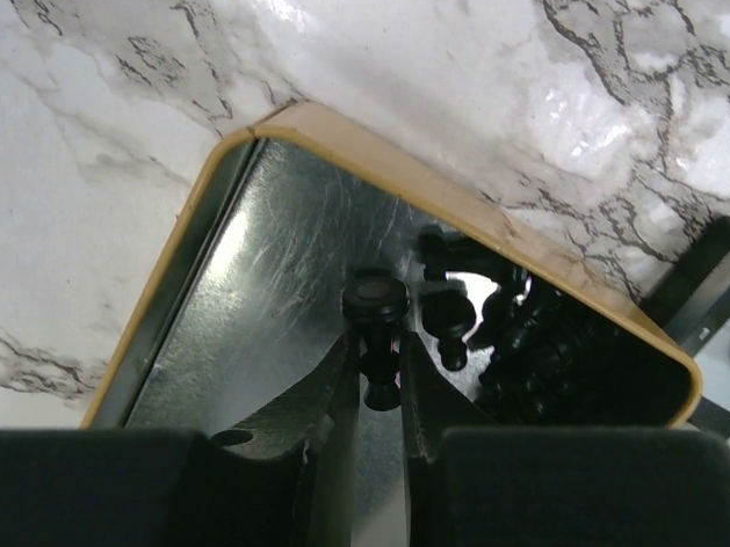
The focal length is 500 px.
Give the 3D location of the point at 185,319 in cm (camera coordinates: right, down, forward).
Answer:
(-5.3, 1.4, 15.3)

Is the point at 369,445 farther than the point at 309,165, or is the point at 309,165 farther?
the point at 369,445

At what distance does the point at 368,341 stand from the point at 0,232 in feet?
0.35

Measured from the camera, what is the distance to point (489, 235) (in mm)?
95

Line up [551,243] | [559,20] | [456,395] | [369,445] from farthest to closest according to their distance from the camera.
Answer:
[369,445]
[551,243]
[559,20]
[456,395]

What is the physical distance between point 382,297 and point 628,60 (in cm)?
8.9

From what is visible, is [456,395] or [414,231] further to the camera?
[414,231]

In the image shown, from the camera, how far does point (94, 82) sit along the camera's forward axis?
132 mm

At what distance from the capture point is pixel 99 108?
13.4 cm

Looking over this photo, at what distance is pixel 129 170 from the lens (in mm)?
140

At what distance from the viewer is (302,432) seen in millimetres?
76

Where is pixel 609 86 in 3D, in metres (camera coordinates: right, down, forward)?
(0.064, -0.049, 0.127)

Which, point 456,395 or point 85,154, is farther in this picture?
point 85,154

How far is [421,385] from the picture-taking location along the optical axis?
0.10 metres

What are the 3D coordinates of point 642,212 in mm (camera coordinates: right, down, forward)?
(81, -18, 140)

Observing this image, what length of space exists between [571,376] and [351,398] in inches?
2.92

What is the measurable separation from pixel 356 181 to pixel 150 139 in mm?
55

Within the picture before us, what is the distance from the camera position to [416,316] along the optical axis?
0.15 metres

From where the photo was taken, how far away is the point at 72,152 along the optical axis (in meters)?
0.14

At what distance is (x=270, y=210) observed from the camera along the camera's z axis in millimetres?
140

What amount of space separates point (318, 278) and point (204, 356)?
4.4 cm

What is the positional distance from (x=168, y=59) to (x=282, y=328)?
78mm

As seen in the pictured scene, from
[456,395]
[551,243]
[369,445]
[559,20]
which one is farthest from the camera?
[369,445]
